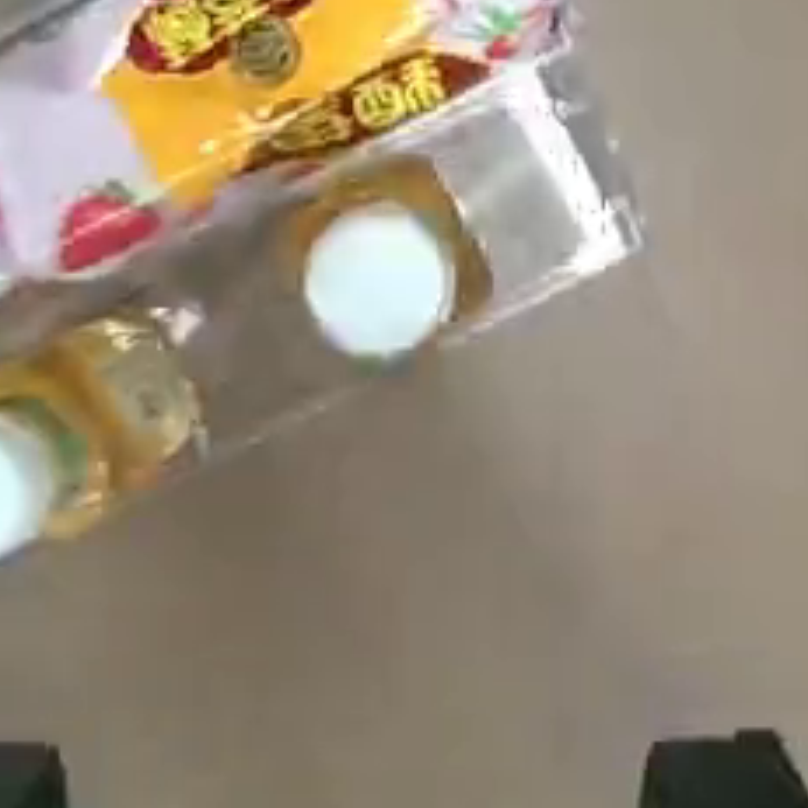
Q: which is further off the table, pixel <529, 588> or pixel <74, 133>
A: pixel <74, 133>
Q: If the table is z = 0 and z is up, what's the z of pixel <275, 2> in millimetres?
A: 173
